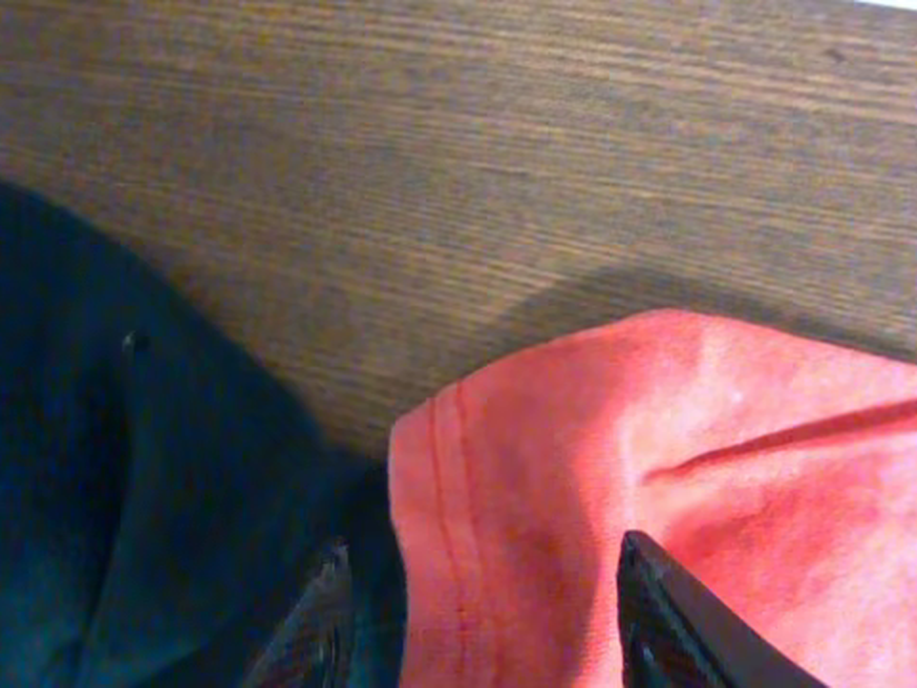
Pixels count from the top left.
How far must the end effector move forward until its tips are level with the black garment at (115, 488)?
0.6 inches.

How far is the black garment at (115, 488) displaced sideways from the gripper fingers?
2.6 inches left.

